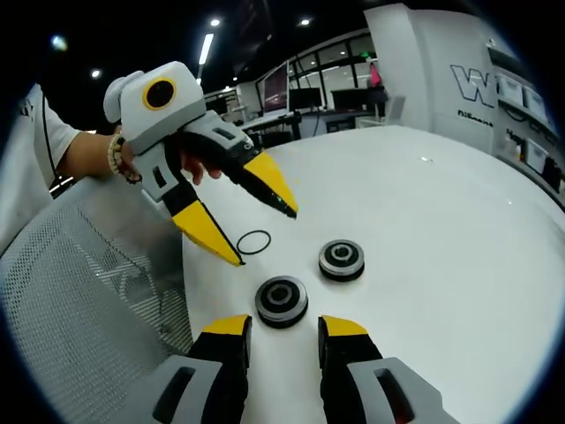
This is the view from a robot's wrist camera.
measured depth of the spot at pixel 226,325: 9 cm
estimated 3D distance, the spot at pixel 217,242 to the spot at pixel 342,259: 11 cm
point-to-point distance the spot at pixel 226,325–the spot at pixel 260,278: 9 cm
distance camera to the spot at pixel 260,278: 18 cm
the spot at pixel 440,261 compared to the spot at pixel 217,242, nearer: the spot at pixel 217,242
